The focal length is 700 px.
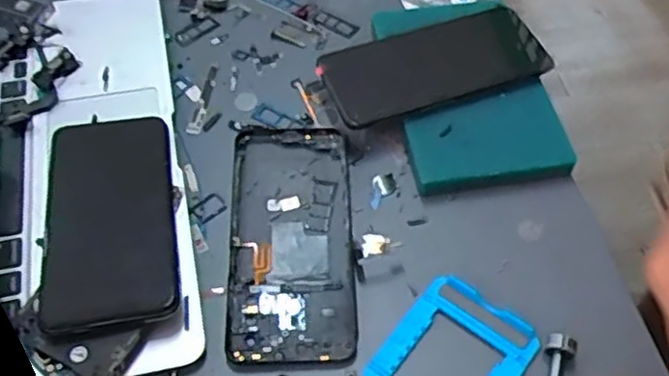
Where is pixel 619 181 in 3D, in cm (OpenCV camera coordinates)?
(53.4, -1.2, 130.8)

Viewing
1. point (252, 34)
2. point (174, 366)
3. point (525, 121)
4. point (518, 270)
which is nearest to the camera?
point (174, 366)

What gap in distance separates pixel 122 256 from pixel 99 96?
0.478 ft

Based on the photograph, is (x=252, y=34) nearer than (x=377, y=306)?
No

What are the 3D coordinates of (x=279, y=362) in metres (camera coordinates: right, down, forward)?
(-0.031, 0.099, 0.395)

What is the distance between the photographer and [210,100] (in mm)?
517

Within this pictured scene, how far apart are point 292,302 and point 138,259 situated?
9.6 centimetres

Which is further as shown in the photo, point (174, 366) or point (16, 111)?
point (16, 111)

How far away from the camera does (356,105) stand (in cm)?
47.8

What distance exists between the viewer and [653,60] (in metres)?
1.51

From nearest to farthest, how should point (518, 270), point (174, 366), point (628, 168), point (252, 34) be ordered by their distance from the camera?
point (174, 366)
point (518, 270)
point (252, 34)
point (628, 168)

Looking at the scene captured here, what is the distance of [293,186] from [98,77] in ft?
0.57

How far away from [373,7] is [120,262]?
0.981 feet

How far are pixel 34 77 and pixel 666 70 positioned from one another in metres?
1.34

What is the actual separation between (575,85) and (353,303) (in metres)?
1.17

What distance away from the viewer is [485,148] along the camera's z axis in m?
0.47

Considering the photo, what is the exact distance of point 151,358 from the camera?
0.39 meters

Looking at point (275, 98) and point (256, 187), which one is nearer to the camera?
point (256, 187)

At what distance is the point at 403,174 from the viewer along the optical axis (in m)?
0.47

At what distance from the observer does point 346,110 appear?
475 millimetres

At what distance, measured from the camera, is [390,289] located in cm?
43.0

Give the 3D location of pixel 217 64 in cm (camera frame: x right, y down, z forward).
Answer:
(-9.0, -9.6, 53.7)

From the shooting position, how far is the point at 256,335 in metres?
0.41
